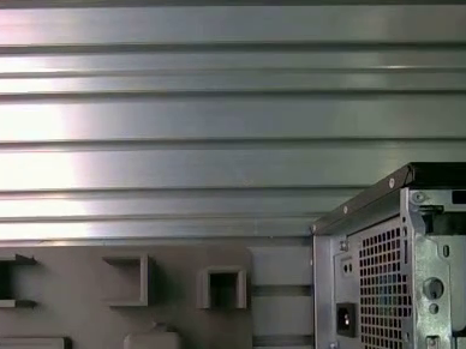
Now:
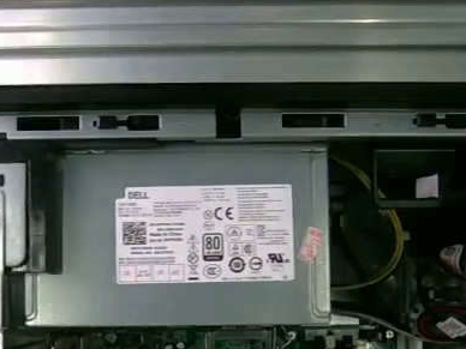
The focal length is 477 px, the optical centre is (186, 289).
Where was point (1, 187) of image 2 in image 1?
[447, 258]
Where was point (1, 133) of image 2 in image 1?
[438, 206]
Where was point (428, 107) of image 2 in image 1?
out of view
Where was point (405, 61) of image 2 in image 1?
out of view
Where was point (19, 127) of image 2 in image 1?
[454, 200]
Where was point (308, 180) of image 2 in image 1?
out of view
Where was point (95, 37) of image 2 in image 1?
[334, 82]
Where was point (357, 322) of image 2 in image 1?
out of view
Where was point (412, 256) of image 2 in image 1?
out of view
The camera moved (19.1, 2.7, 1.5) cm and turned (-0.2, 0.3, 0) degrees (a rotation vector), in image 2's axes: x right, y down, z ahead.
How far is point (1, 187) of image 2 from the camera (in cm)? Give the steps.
In image 1: (447, 258)
Lens distortion: small
With the camera's turn undone = (447, 258) rotated by (0.2, -0.3, 0) degrees = (444, 256)
Disparity in x = 444 − 1 = 443 px
Pixels from centre = 444 − 186 = 258 px
Depth = (focal length × move right − pixels from centre × move ahead) / disparity = (477 × 19.1 − 258 × 1.5) / 443 = (9110.7 − 387) / 443 = 8723.7 / 443 = 19.7 cm
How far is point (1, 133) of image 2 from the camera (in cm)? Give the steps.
In image 1: (438, 206)
Lens distortion: small
With the camera's turn undone = (438, 206) rotated by (0.2, -0.3, 0) degrees = (435, 205)
Disparity in x = 435 − 1 = 434 px
Pixels from centre = 435 − 186 = 249 px
Depth = (focal length × move right − pixels from centre × move ahead) / disparity = (477 × 19.1 − 249 × 1.5) / 434 = (9110.7 − 373.5) / 434 = 8737.2 / 434 = 20.1 cm
